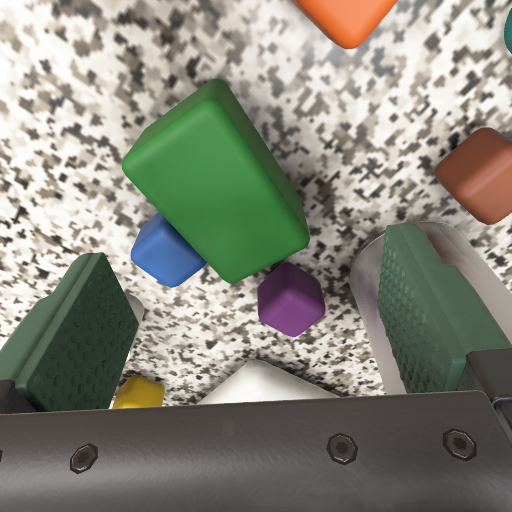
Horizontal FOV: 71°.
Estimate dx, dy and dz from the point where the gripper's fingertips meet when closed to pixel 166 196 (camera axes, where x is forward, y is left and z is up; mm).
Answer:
(4, 31, 31)

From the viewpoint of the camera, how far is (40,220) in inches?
7.39

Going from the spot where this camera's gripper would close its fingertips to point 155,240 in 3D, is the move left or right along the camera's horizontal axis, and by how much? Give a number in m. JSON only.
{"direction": "left", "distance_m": 0.042}

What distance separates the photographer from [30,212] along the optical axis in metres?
0.185

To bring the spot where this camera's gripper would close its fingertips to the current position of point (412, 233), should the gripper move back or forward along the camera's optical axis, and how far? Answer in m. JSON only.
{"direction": "back", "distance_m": 0.023}

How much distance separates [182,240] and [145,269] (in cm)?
2.5

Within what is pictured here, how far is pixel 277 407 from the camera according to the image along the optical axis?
0.208 feet

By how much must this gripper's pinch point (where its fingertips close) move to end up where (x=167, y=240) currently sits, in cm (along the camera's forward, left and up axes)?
(2.9, 3.7, 1.6)

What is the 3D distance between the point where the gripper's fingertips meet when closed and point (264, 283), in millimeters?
76

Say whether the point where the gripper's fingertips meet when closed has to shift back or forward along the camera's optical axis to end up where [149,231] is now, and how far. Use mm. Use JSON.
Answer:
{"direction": "forward", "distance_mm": 35}

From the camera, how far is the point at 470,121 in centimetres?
15.9

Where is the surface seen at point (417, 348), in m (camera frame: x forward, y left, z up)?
(0.095, -0.043, -0.024)

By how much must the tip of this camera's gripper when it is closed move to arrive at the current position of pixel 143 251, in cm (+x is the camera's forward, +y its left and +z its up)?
(3.3, 4.9, 1.1)

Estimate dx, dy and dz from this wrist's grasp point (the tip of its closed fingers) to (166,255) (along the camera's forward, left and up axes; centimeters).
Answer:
(3.4, 3.8, 0.9)

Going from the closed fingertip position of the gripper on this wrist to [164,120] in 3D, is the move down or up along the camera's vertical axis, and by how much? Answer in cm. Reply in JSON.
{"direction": "up", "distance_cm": 6.0}

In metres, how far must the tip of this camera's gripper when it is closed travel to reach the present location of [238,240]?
0.023

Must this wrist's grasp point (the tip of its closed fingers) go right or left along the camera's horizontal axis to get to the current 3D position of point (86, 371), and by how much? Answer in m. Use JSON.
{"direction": "left", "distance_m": 0.047}

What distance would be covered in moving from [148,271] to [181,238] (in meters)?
0.025

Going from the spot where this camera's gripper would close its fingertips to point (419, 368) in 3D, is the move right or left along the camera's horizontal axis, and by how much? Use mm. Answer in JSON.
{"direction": "right", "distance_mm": 45}

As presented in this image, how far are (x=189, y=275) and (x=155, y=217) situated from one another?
0.033m
